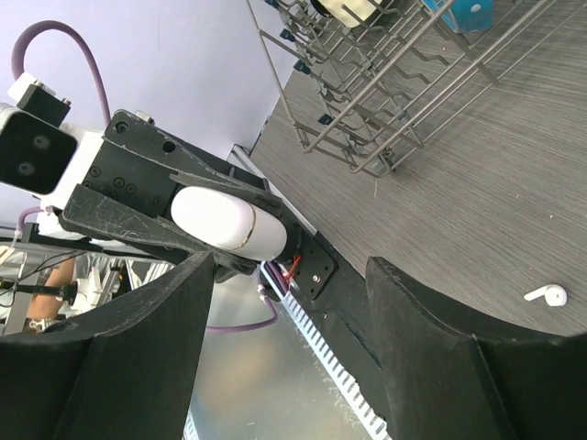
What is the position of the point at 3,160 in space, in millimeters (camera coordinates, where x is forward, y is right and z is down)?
(193, -159, -32)

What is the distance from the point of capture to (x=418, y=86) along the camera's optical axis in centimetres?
44.4

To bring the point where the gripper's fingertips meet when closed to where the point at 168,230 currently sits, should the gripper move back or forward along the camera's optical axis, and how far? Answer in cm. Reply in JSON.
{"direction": "forward", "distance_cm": 3.9}

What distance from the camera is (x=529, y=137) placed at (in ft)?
1.112

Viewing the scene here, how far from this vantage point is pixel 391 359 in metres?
0.110

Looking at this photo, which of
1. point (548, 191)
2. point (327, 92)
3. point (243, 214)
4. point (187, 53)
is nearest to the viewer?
point (243, 214)

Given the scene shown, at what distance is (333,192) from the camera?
0.524 metres

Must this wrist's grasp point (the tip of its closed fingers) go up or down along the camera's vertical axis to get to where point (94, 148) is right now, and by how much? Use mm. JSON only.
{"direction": "up", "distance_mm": 63}

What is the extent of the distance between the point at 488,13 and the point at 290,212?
375 mm

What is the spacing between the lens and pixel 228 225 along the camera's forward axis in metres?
0.149

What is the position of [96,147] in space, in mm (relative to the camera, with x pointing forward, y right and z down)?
(224, -124, -45)

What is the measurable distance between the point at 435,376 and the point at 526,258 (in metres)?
0.306

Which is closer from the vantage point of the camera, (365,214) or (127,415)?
(127,415)

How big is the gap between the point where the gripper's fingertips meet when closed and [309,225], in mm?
401

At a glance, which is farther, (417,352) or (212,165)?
(212,165)

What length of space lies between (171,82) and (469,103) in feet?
1.625

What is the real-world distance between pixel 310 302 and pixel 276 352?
10.3cm

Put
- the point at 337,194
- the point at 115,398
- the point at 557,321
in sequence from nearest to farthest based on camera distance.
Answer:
the point at 115,398
the point at 557,321
the point at 337,194

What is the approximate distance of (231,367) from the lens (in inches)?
24.47

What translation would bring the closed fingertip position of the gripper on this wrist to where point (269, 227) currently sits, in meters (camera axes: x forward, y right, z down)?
(0.009, -0.008, -0.014)

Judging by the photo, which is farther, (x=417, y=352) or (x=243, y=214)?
(x=243, y=214)

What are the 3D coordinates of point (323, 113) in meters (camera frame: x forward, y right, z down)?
(0.578, 0.046, -0.171)

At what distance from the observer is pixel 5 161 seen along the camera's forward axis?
194mm

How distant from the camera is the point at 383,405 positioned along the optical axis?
0.395m

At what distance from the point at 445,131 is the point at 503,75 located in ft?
0.251

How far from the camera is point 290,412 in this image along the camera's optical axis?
0.501 metres

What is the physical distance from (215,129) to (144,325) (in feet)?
2.274
